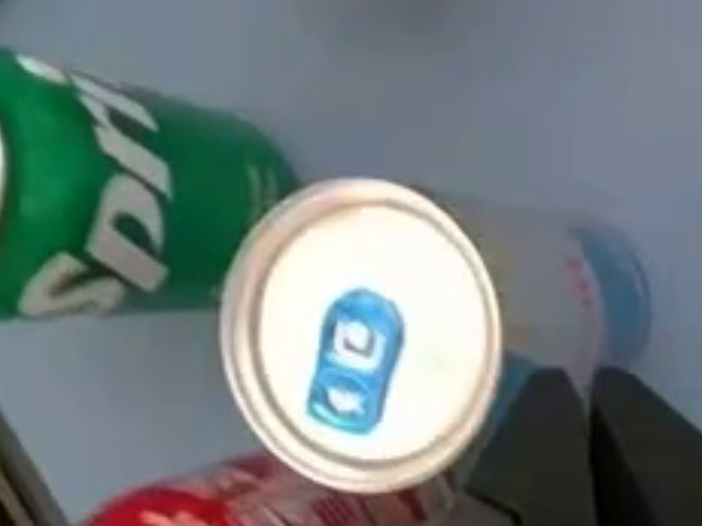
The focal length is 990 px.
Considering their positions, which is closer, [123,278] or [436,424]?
[436,424]

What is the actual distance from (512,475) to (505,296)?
0.084 m

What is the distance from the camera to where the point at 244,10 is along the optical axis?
0.328m

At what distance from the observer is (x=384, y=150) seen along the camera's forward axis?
30.3 cm

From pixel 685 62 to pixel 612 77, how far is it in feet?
0.068

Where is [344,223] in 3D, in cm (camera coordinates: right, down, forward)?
(0.0, -0.7, 16.8)

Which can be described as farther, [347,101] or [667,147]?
[347,101]

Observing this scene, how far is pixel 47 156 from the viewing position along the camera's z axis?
0.747 feet

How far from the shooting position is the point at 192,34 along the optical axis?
338 millimetres

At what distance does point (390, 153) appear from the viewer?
302 mm

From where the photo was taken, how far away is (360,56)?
1.009 ft

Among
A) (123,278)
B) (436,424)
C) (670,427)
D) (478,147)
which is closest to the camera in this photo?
(670,427)

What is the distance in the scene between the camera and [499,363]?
0.505 ft

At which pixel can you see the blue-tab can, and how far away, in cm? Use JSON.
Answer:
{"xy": [363, 339], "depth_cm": 16.5}

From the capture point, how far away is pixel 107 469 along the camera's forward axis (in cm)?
35.4

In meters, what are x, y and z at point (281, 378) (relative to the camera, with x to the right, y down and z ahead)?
(-0.011, 0.020, 0.175)
